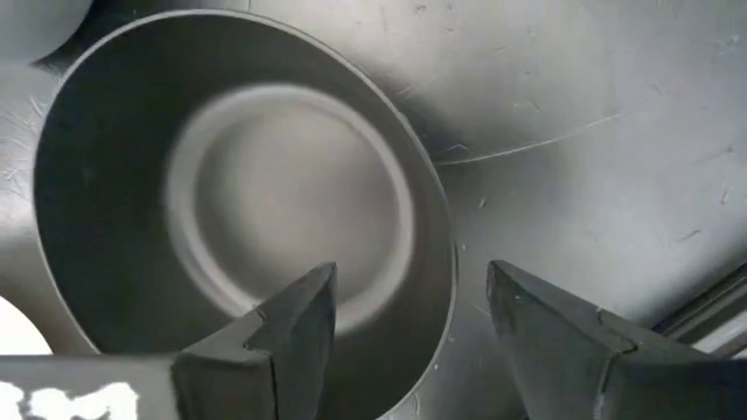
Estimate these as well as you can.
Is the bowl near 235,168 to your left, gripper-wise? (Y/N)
Y
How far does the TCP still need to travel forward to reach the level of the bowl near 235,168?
9.8 centimetres
